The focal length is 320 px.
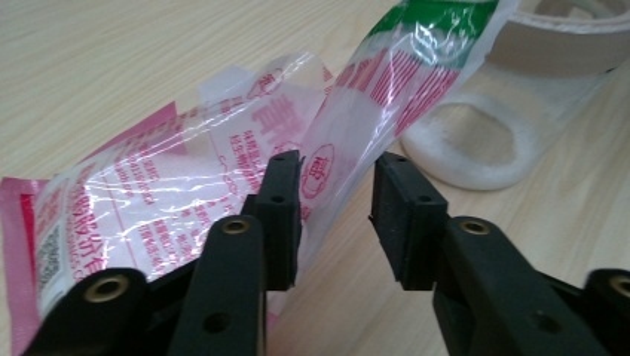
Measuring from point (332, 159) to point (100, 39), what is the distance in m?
0.297

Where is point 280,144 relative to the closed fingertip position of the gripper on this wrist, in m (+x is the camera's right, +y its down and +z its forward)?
(-0.026, -0.017, 0.033)

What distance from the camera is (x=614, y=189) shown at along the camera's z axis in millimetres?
177

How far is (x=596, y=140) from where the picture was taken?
0.653ft

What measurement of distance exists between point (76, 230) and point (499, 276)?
0.445ft

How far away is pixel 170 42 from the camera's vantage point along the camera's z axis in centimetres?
27.9

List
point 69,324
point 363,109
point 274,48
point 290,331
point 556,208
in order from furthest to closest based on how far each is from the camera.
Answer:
1. point 274,48
2. point 556,208
3. point 290,331
4. point 363,109
5. point 69,324

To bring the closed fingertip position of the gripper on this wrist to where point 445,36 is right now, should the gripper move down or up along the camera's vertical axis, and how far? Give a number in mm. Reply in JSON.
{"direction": "up", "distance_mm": 40}

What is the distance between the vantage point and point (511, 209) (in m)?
0.171

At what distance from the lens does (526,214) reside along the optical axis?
169 mm

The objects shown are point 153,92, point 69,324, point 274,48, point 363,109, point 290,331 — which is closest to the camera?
point 69,324

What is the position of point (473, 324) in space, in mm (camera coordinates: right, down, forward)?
(33, 30, 66)

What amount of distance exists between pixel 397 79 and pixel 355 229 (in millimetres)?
96

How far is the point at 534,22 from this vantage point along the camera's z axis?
11.2 cm

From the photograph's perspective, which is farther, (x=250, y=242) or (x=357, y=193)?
(x=357, y=193)

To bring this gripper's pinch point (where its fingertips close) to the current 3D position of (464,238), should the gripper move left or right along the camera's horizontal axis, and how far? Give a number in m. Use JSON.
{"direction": "right", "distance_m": 0.023}

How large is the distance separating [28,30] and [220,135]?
296mm

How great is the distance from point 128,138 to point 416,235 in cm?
13.6

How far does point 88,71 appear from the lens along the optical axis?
0.841 feet

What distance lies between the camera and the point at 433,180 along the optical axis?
18.4 centimetres

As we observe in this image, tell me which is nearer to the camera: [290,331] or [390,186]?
[390,186]

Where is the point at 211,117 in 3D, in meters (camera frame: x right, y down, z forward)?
(-0.046, -0.027, 0.145)

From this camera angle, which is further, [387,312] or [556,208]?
[556,208]

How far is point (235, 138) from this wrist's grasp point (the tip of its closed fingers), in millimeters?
58

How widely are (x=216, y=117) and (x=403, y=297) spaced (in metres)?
0.117

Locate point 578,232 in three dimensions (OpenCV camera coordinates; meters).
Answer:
(0.134, 0.027, 0.162)

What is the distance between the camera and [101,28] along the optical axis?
0.971ft
